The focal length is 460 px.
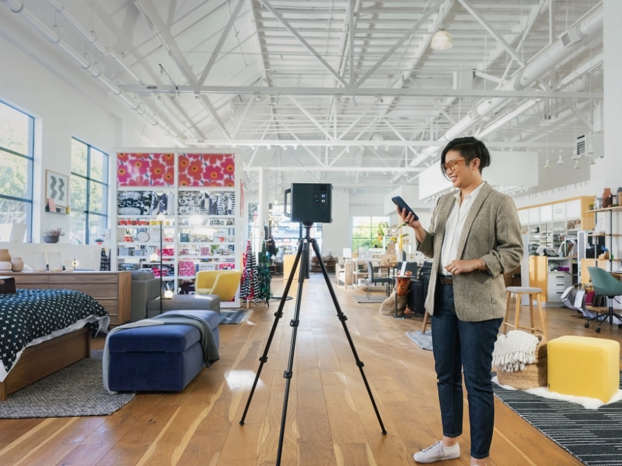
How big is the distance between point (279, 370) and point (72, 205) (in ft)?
23.5

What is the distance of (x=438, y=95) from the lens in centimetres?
932

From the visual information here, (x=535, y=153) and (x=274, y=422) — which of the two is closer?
(x=274, y=422)

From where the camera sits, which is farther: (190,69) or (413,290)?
(190,69)

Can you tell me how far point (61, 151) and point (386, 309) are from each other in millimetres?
6647

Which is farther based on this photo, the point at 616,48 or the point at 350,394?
the point at 616,48

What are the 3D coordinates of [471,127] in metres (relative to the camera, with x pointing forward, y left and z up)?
(12.72, -4.50, 2.95)

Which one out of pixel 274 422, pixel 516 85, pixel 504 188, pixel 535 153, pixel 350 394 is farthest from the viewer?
pixel 504 188

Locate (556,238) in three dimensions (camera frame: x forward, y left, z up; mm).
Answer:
(12564, -6889, -146)

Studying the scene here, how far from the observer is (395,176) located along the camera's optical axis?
2089cm

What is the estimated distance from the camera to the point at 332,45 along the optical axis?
34.8ft

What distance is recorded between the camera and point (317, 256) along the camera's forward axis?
117 inches

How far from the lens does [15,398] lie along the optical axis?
11.5ft

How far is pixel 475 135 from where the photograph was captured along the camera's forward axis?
12847 mm

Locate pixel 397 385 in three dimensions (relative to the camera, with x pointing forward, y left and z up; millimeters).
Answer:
(3762, -713, -1257)

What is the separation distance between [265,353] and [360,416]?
0.84 metres

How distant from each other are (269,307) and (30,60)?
585 centimetres

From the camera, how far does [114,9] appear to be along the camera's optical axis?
26.0ft

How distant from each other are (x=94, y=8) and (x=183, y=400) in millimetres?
6828

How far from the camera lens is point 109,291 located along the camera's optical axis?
6.04m

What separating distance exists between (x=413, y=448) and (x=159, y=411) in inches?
68.5

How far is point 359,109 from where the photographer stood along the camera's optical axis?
49.1 feet

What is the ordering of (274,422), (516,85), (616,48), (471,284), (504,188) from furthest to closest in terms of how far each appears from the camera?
(504,188) → (516,85) → (616,48) → (274,422) → (471,284)
